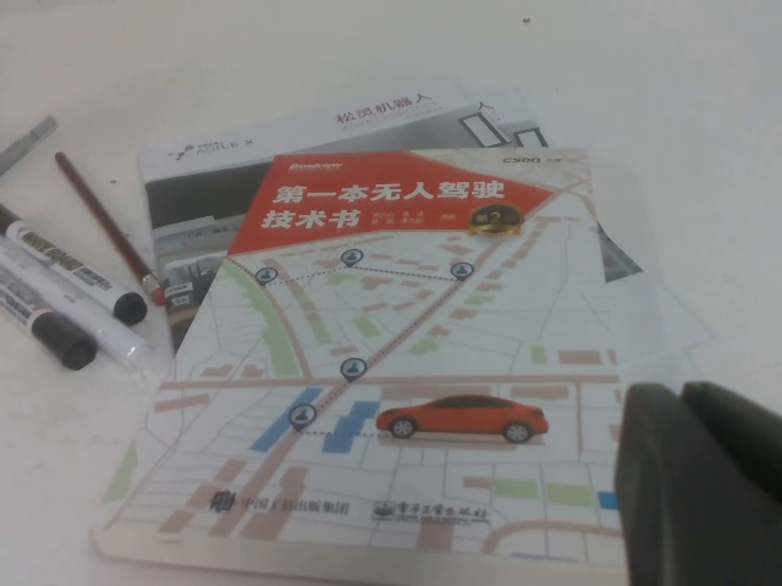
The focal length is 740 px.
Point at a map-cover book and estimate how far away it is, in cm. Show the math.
Pixel: (386, 405)
Endpoints: (172, 366), (615, 366)
Apparent span = 615 − 172 = 443 px
True span ≈ 18.3 cm
Depth = focal length × true span / apparent span = 740 × 18.3 / 443 = 30.6 cm
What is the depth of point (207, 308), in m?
0.342
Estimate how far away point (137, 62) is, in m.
0.629
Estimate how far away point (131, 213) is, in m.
0.444
